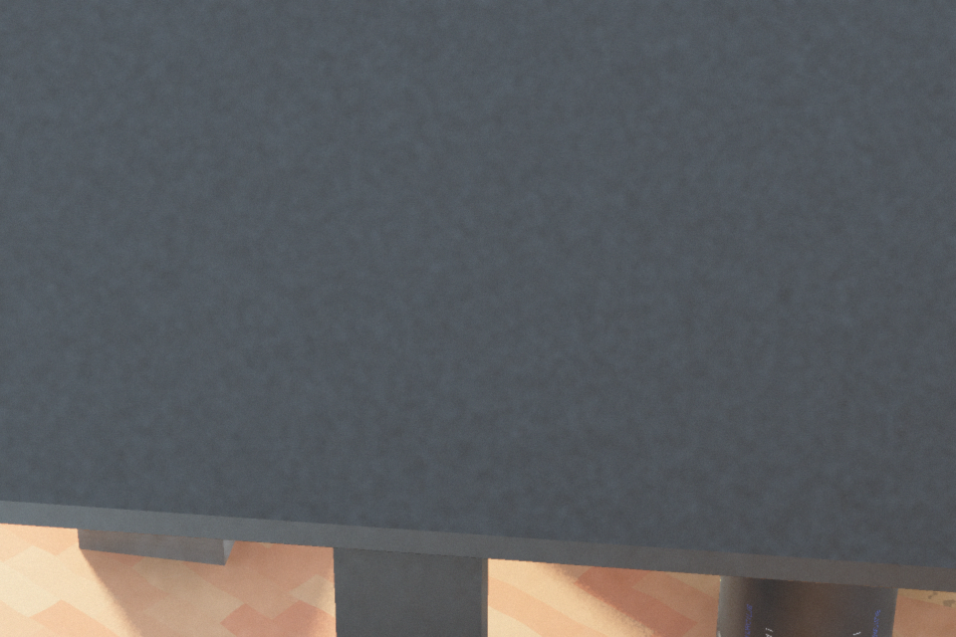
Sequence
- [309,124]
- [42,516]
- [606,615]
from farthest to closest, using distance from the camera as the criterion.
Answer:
[606,615]
[42,516]
[309,124]

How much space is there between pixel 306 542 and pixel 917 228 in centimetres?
25.2

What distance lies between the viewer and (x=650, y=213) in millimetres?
809

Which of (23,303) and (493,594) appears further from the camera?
(493,594)

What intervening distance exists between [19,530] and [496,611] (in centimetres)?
22.4

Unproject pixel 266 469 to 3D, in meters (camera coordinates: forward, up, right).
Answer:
(0.883, -0.054, -0.075)

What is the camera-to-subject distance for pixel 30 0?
2.593 feet

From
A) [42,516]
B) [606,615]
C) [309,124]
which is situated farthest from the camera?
[606,615]

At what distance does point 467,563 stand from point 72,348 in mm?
165

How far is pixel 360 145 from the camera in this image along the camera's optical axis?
0.806 metres

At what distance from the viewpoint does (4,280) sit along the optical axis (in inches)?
33.49

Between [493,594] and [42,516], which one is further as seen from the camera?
[493,594]

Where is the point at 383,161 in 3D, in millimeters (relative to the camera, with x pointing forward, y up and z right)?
(809, 51, -31)

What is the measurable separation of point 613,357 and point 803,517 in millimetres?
92

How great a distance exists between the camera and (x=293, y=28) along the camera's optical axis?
78.6 cm

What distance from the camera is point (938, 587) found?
88.1 centimetres

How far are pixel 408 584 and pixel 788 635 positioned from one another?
0.179 metres

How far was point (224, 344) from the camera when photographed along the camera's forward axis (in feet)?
2.807

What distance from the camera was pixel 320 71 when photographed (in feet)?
2.602

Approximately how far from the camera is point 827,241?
2.649 feet

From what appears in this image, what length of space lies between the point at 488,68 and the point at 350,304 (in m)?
0.103

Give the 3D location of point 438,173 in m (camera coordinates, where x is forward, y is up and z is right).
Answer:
(0.809, 0.047, -0.013)

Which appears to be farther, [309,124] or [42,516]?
[42,516]
